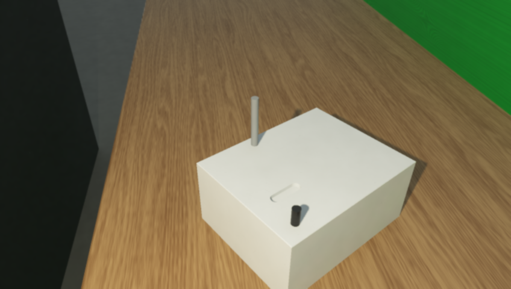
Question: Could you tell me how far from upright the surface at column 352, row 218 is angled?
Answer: 0°

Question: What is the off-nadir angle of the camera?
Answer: 54°

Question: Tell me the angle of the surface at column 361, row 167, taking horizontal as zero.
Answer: 0°

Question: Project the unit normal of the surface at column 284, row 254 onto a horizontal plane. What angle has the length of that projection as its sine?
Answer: 90°

